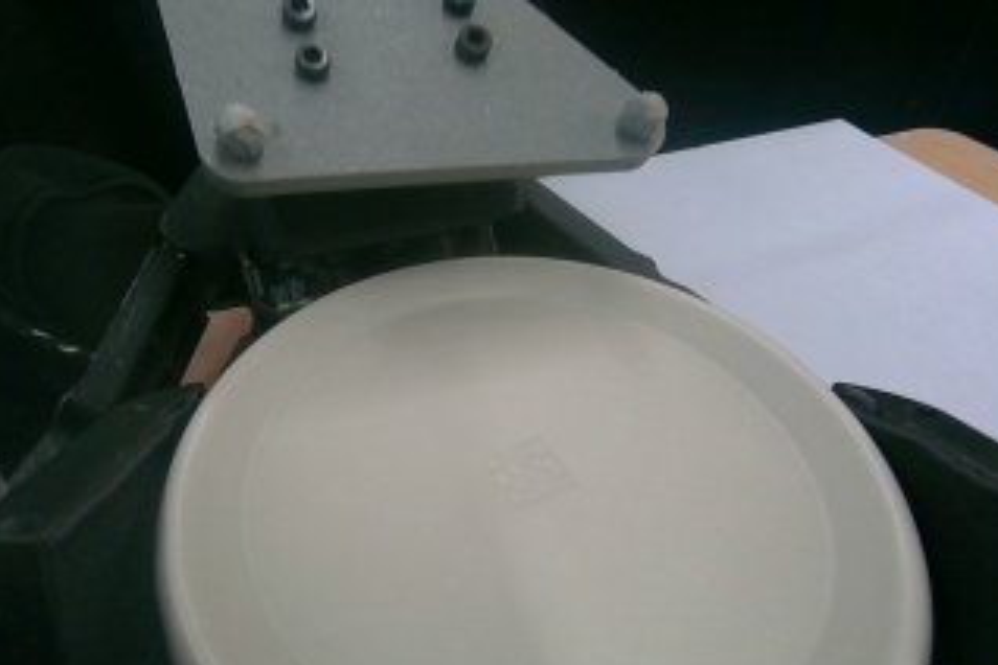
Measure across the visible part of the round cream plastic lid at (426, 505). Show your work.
Real span ≈ 7.8 cm
Edge pixels: (164, 505), (902, 505)
Span in pixels = 902 - 164 = 738 px
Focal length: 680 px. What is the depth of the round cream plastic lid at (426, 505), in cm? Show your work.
Depth = focal length * real span / span in pixels = 680 * 7.8 / 738 = 7.2 cm
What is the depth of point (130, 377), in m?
0.12
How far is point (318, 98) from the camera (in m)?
0.09
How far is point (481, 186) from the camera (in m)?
0.12
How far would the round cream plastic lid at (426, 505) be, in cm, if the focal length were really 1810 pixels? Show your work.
Depth = focal length * real span / span in pixels = 1810 * 7.8 / 738 = 19.1 cm
